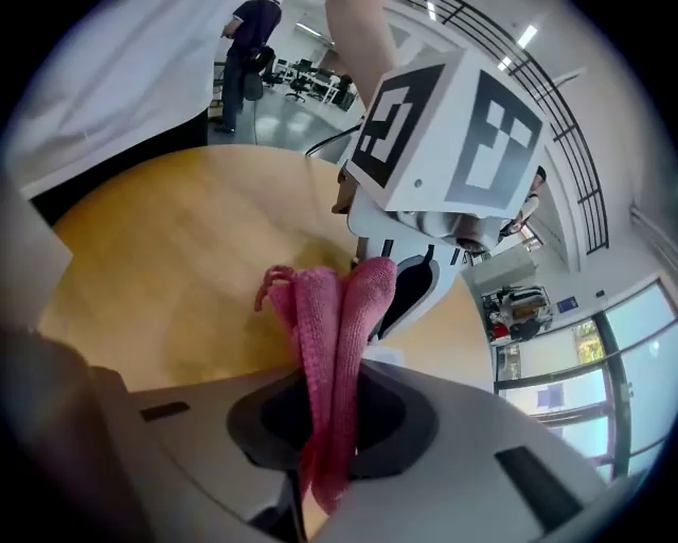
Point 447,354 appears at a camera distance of 9.0 in.
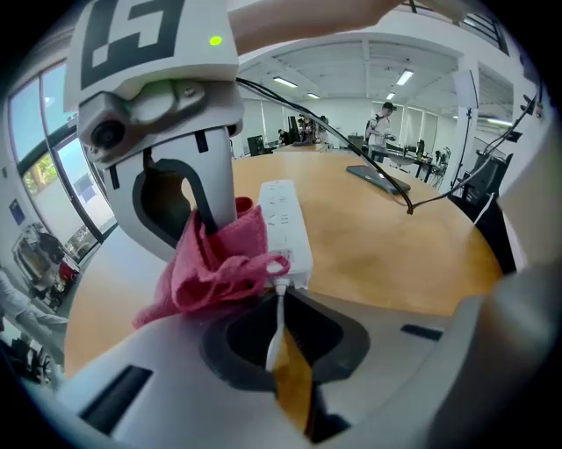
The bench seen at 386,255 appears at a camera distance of 5.0 in.
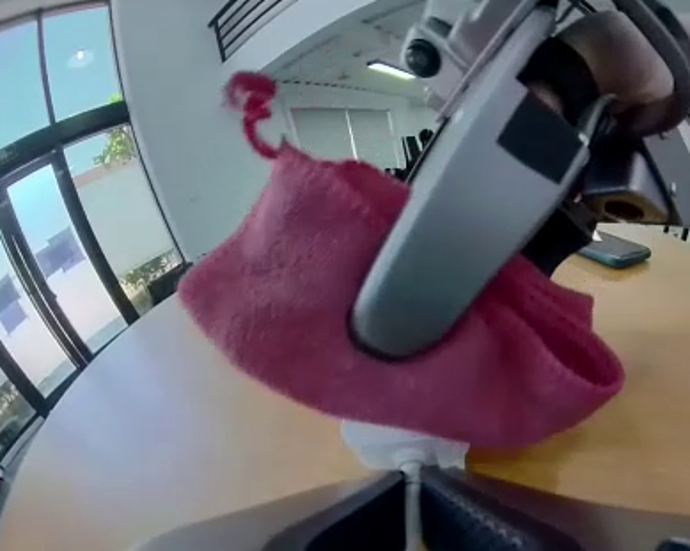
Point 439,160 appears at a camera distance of 2.8 in.
